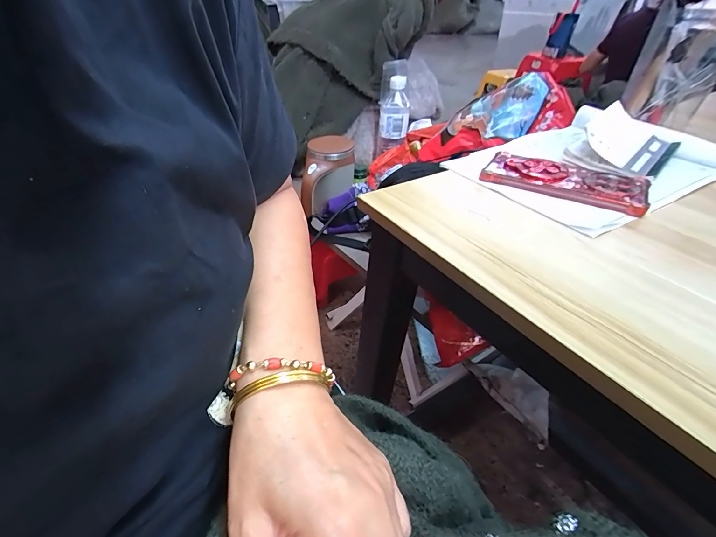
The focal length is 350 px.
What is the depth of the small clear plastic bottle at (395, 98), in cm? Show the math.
Edge pixels: (396, 60), (391, 147)
True size ≈ 18.8 cm
Size in pixels = √((396 - 391)² + (147 - 60)²) = 87 px
Distance = focal length · true size / size in pixels = 350 · 18.8 / 87 = 75.6 cm
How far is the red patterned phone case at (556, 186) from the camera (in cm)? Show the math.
Edge pixels: (487, 164), (649, 202)
True size ≈ 19.8 cm
Size in pixels = √((649 - 487)² + (202 - 164)²) = 166 px
Distance = focal length · true size / size in pixels = 350 · 19.8 / 166 = 41.7 cm
